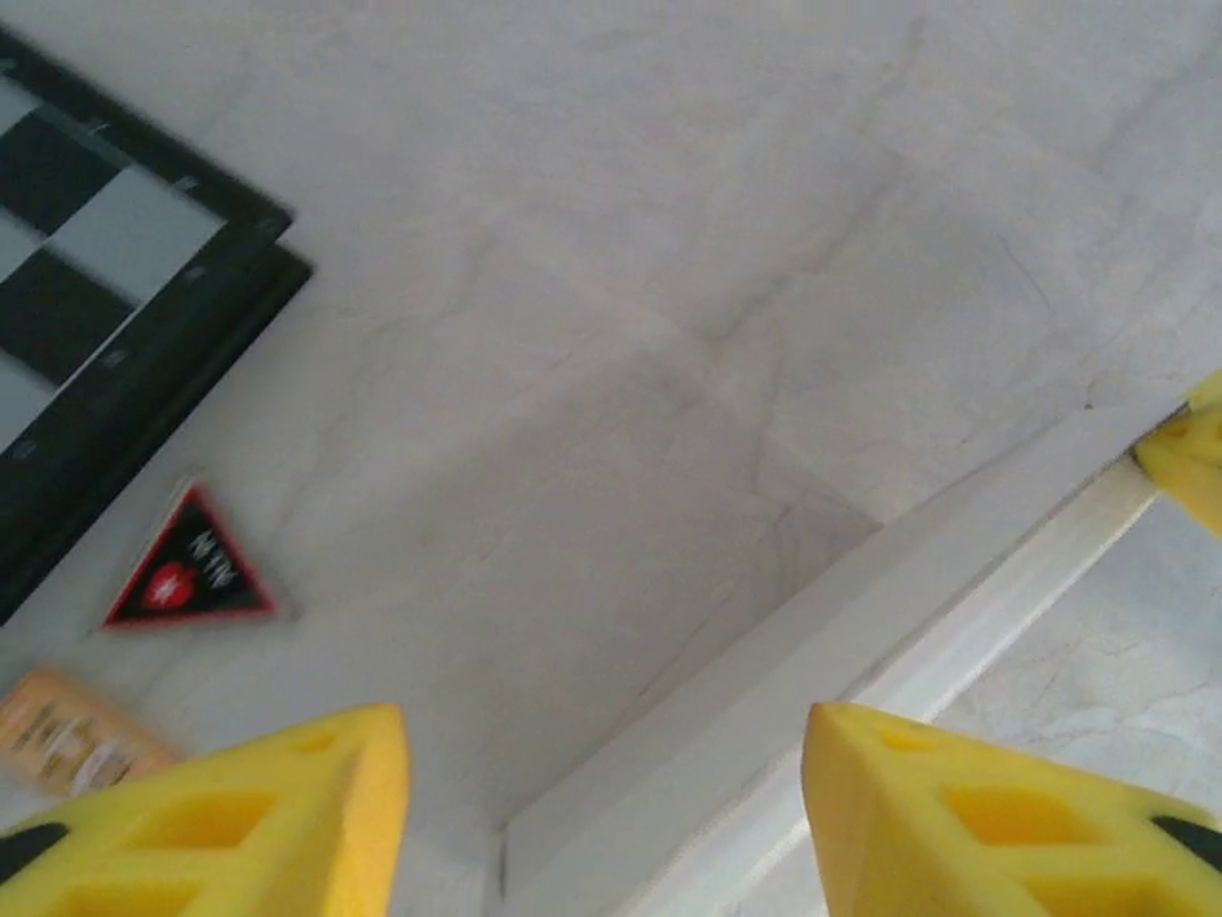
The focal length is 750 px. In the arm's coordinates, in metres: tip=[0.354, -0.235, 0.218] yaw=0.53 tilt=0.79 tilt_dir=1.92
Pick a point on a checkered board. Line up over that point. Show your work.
Checkered board: pixel (146, 268)
Going straight down, the gripper lands at: (508, 723)
Error right in the image ≈ -0.134 m
Error up in the image ≈ 0.151 m
Image right, in the arm's axes = (cos(yaw), sin(yaw)) = (cos(0.53), sin(0.53)) = (0.863, 0.506)
Image up, in the arm's axes = (-sin(yaw), cos(yaw)) = (-0.506, 0.863)
Move = error right · image right + error up · image up = -0.134 · (0.863, 0.506) + 0.151 · (-0.506, 0.863) = (-0.192, 0.063) m
Target = tip + move = (0.354, -0.235) + (-0.192, 0.063) = (0.162, -0.172) m
Length of the move = √((-0.192)² + 0.063²) = 0.202 m
Lined up already (within 0.02 m)? 0.202 ≥ 0.02, so no
